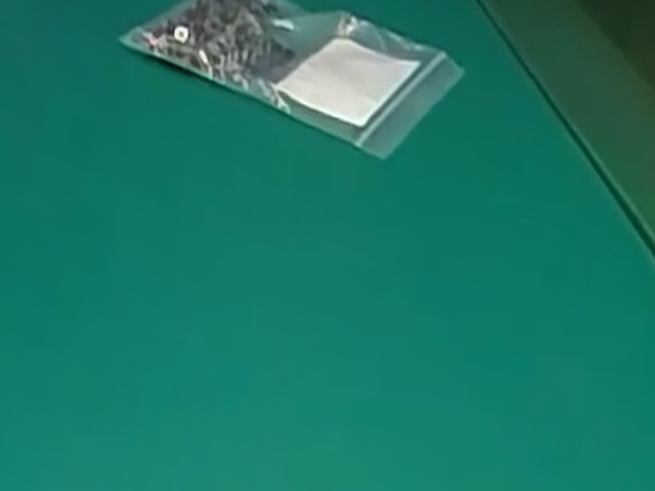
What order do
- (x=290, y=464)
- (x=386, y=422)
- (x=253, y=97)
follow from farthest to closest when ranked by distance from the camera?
1. (x=290, y=464)
2. (x=386, y=422)
3. (x=253, y=97)

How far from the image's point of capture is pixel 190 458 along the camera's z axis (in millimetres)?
712

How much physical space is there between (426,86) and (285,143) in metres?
0.079

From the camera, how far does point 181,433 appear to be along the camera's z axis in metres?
0.711

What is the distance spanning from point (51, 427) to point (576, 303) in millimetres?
399

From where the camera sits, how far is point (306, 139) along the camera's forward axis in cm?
52.9

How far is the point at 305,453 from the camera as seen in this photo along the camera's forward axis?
0.665 metres

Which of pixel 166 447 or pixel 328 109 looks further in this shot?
pixel 166 447

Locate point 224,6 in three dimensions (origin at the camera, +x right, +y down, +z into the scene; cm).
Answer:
(-5.5, -12.7, 58.7)

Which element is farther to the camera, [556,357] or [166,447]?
[166,447]

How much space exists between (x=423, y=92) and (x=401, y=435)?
18.8 centimetres

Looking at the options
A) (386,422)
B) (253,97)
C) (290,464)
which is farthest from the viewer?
(290,464)

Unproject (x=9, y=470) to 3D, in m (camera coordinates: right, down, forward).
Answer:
(-0.221, 0.156, 0.766)

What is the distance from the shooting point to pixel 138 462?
28.61 inches

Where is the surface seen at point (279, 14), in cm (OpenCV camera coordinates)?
(-2.6, -12.4, 59.5)

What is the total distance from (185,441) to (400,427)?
167 millimetres

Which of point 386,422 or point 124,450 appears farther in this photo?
point 124,450

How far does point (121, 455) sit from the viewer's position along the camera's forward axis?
0.734 m

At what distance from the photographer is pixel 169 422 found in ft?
2.335

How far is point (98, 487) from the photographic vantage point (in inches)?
29.42

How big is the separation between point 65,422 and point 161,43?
30.6 cm

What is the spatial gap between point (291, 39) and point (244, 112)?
0.182 feet

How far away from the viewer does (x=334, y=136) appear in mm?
524
